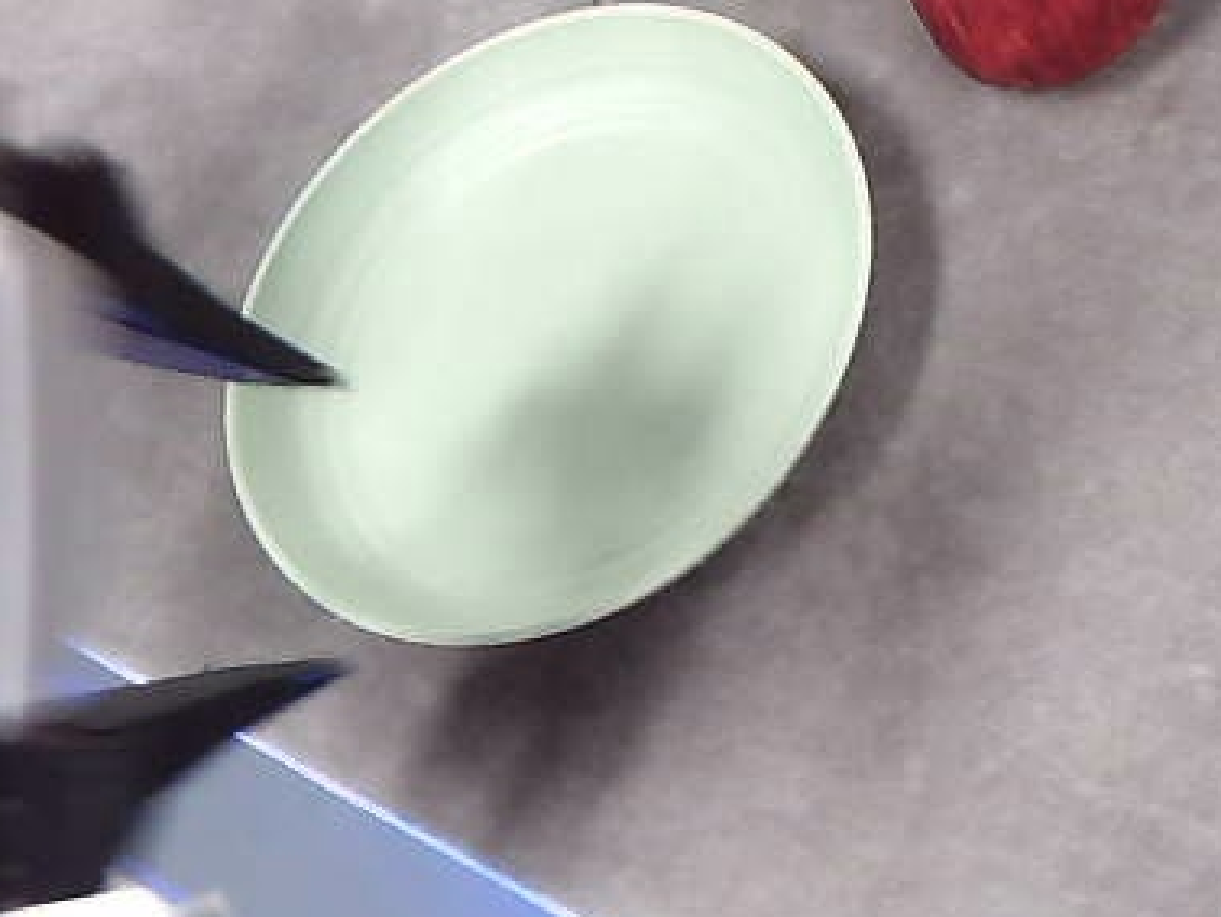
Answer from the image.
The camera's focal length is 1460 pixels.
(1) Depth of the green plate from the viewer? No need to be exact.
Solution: The distance between the lens and the green plate is 44 centimeters.
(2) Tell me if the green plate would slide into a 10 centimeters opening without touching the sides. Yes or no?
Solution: no
